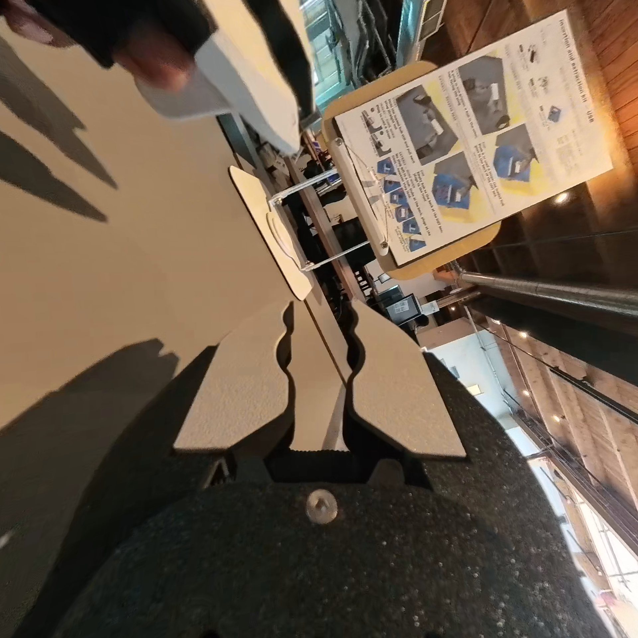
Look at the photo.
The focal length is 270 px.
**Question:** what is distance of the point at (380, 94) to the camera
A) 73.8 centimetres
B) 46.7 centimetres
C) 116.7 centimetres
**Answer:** B

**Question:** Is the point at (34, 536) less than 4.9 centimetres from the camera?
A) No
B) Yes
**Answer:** A

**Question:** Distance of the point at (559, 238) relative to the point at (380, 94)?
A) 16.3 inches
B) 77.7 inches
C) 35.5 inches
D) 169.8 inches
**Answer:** D

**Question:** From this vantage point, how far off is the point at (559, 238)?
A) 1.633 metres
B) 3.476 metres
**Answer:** B

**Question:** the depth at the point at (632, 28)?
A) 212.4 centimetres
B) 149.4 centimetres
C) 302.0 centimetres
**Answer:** A

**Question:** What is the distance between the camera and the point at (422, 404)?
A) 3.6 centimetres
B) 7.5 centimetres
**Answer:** B

